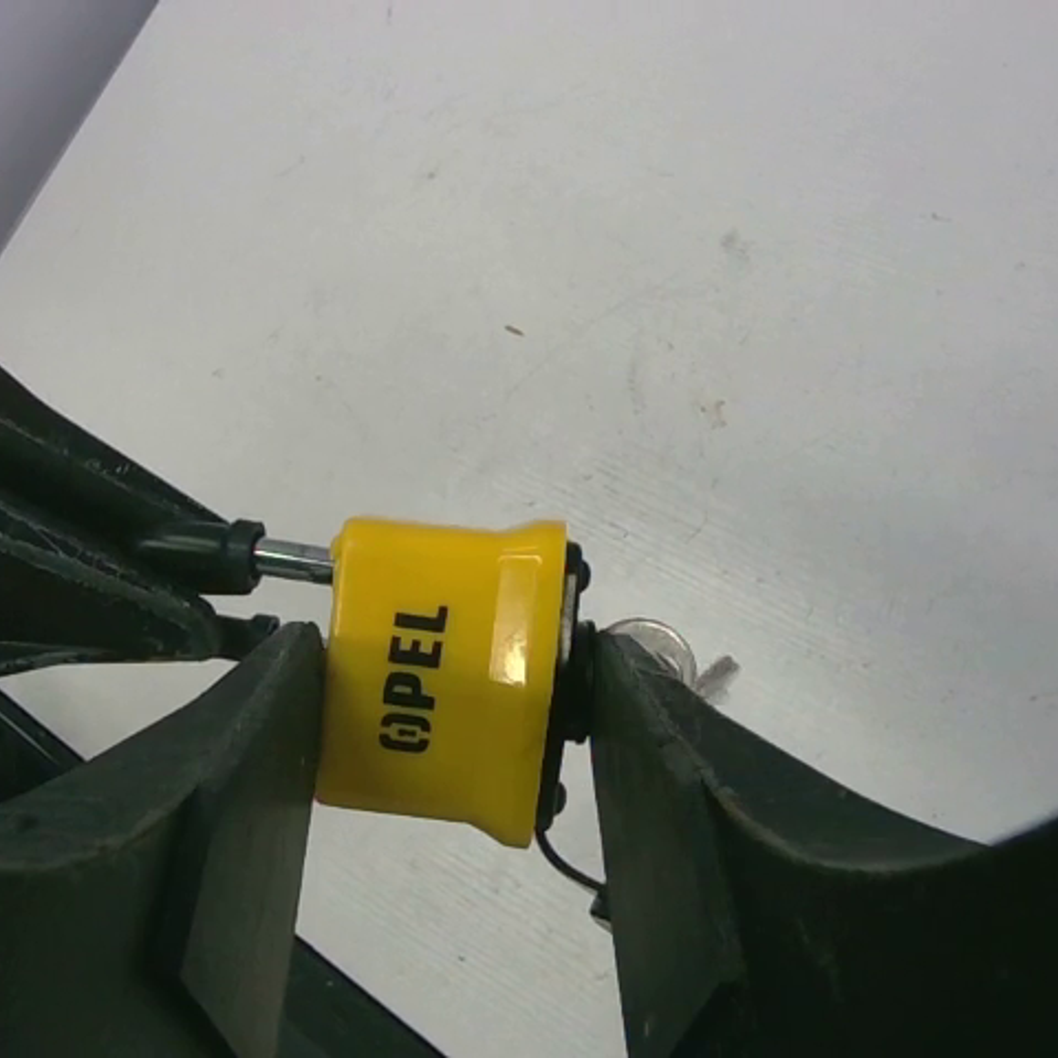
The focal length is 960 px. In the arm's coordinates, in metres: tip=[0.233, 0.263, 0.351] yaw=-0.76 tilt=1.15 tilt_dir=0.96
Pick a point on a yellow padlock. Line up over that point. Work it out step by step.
Yellow padlock: pixel (444, 594)
Going straight down, the gripper lands at: (454, 644)
Offset right in the picture: about 0.003 m
Offset up in the picture: about 0.006 m
Picture right, in the arm's axes = (cos(yaw), sin(yaw)) = (cos(-0.76), sin(-0.76)) = (0.725, -0.689)
Picture up, in the arm's axes = (-sin(yaw), cos(yaw)) = (0.689, 0.725)
Move = offset right * picture right + offset up * picture up = 0.003 * (0.725, -0.689) + 0.006 * (0.689, 0.725) = (0.006, 0.002) m
New position = tip + move = (0.233, 0.263) + (0.006, 0.002) = (0.239, 0.265) m
Distance to move = sqrt(0.006^2 + 0.002^2) = 0.006 m
Lined up to begin with (within 0.02 m)? 0.006 < 0.02, so yes
